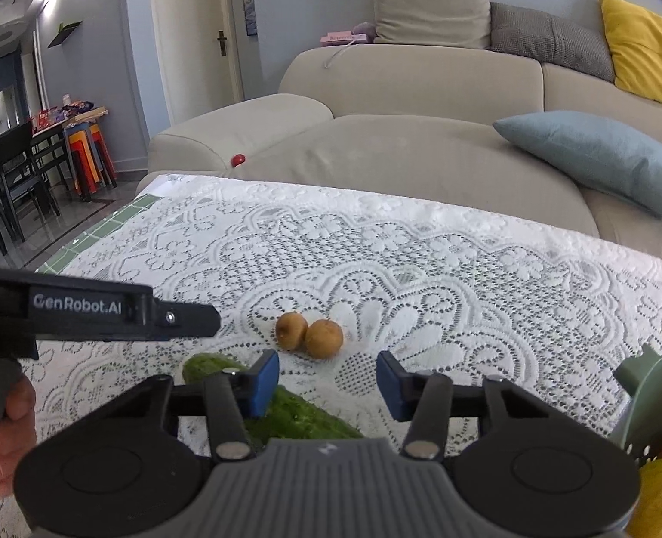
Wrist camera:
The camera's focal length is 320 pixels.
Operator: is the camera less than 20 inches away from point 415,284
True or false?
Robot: True
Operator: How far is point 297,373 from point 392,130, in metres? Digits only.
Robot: 0.645
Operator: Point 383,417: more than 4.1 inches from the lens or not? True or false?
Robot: True
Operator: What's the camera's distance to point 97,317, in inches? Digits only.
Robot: 3.6
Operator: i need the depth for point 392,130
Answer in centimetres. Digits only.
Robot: 69.3
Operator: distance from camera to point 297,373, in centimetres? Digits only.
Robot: 20.9
